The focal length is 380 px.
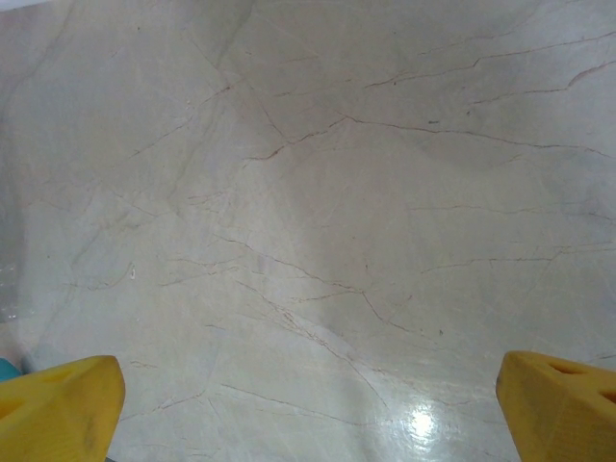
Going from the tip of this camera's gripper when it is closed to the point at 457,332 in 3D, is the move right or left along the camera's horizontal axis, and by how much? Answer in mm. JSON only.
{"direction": "right", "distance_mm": 65}

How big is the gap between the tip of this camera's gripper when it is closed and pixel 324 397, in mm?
122

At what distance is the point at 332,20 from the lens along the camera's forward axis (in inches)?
7.32

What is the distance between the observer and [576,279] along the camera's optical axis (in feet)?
0.456

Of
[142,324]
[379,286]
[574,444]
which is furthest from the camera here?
[142,324]

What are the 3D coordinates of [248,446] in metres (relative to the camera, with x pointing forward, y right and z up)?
(0.234, -0.034, -0.133)

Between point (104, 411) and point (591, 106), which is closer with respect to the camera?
point (104, 411)

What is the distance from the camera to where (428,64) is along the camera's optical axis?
0.163 meters

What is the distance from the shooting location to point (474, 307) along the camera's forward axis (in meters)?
0.159

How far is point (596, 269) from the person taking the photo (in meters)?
0.136

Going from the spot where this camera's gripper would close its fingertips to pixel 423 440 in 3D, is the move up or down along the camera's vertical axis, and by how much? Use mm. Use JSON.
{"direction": "down", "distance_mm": 61}

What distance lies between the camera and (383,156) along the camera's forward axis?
0.176 meters

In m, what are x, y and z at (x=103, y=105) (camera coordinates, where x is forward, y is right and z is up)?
(0.298, -0.159, 0.101)

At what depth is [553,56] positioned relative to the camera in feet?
0.455

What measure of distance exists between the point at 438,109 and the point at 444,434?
0.473ft

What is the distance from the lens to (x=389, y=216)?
177mm

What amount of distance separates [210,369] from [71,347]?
0.605 feet

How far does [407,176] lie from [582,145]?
0.065 metres

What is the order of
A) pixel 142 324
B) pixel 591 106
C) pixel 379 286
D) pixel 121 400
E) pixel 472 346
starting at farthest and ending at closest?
1. pixel 142 324
2. pixel 379 286
3. pixel 472 346
4. pixel 591 106
5. pixel 121 400

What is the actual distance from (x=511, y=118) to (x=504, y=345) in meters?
0.091

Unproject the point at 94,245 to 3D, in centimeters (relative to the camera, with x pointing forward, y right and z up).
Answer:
(31.7, -17.6, -1.2)

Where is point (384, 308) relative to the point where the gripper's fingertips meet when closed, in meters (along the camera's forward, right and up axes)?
(0.088, 0.037, -0.001)

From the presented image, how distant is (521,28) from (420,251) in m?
0.096

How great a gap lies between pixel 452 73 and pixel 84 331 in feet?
1.149

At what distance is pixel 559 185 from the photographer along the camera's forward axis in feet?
0.460

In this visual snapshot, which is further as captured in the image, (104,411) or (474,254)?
(474,254)
